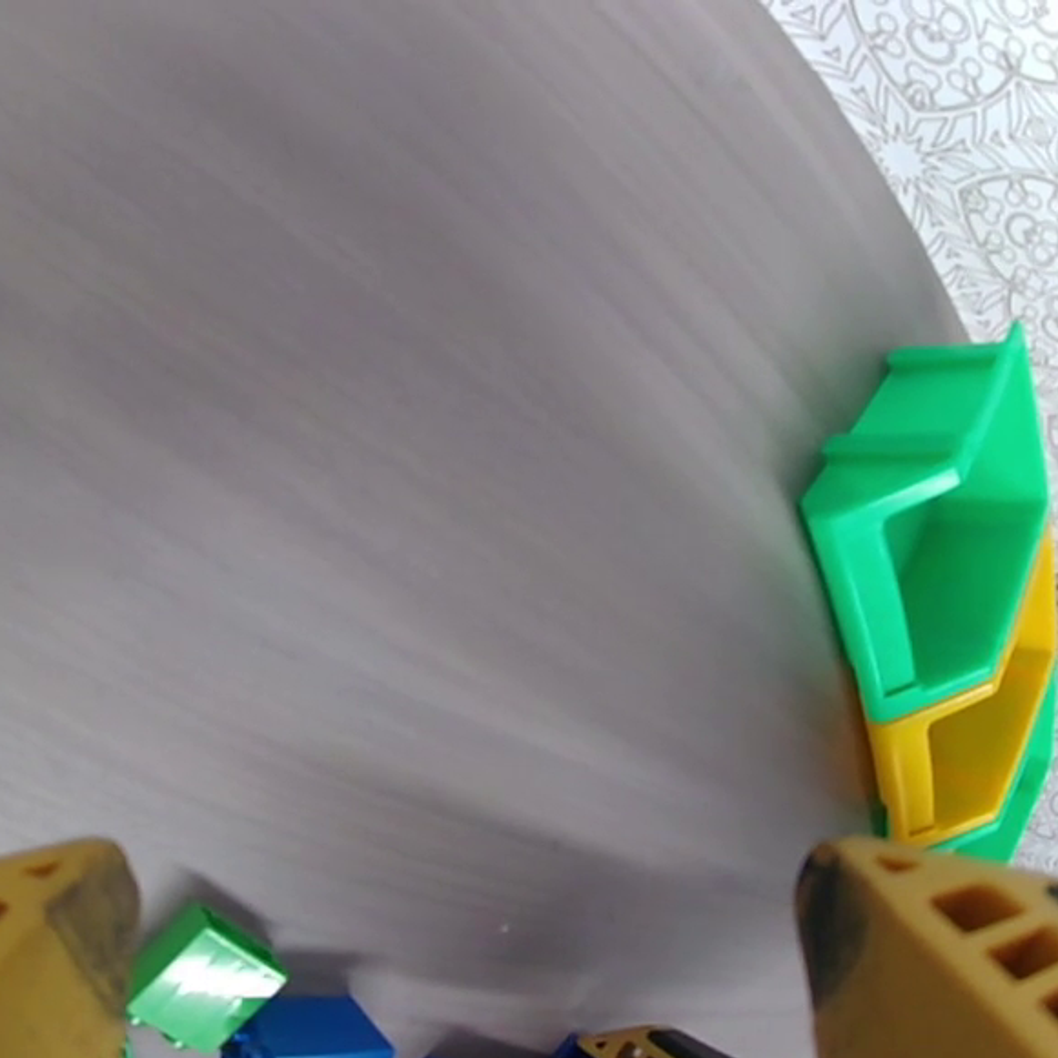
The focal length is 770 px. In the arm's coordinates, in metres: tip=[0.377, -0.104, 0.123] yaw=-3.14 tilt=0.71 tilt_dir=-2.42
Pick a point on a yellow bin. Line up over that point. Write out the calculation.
Yellow bin: pixel (971, 763)
Going straight down, the gripper lands at: (217, 707)
Gap right in the image ≈ 0.408 m
Gap up in the image ≈ -0.101 m
Image right, in the arm's axes = (cos(yaw), sin(yaw)) = (cos(-3.14), sin(-3.14)) = (-1.000, -0.002)
Image up, in the arm's axes = (-sin(yaw), cos(yaw)) = (0.002, -1.000)
Move = gap right · image right + gap up · image up = 0.408 · (-1.000, -0.002) + (-0.101) · (0.002, -1.000) = (-0.408, 0.100) m
Target = tip + move = (0.377, -0.104) + (-0.408, 0.100) = (-0.031, -0.004) m
Length of the move = √((-0.408)² + 0.100²) = 0.420 m
Lined up already (within 0.02 m)? 0.420 ≥ 0.02, so no
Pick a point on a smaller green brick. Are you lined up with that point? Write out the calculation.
Smaller green brick: pixel (201, 978)
Going straight down, the gripper lands at: (217, 707)
Gap right in the image ≈ -0.016 m
Gap up in the image ≈ -0.074 m
Image right, in the arm's axes = (cos(yaw), sin(yaw)) = (cos(-3.14), sin(-3.14)) = (-1.000, -0.002)
Image up, in the arm's axes = (-sin(yaw), cos(yaw)) = (0.002, -1.000)
Move = gap right · image right + gap up · image up = -0.016 · (-1.000, -0.002) + (-0.074) · (0.002, -1.000) = (0.016, 0.074) m
Target = tip + move = (0.377, -0.104) + (0.016, 0.074) = (0.393, -0.030) m
Length of the move = √(0.016² + 0.074²) = 0.076 m
Lined up (within 0.02 m)? 0.076 ≥ 0.02, so no
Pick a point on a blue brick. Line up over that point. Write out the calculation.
Blue brick: pixel (308, 1051)
Going straight down, the gripper lands at: (217, 707)
Gap right in the image ≈ 0.007 m
Gap up in the image ≈ -0.098 m
Image right, in the arm's axes = (cos(yaw), sin(yaw)) = (cos(-3.14), sin(-3.14)) = (-1.000, -0.002)
Image up, in the arm's axes = (-sin(yaw), cos(yaw)) = (0.002, -1.000)
Move = gap right · image right + gap up · image up = 0.007 · (-1.000, -0.002) + (-0.098) · (0.002, -1.000) = (-0.007, 0.098) m
Target = tip + move = (0.377, -0.104) + (-0.007, 0.098) = (0.370, -0.006) m
Length of the move = √((-0.007)² + 0.098²) = 0.098 m
Lined up already (within 0.02 m)? 0.098 ≥ 0.02, so no
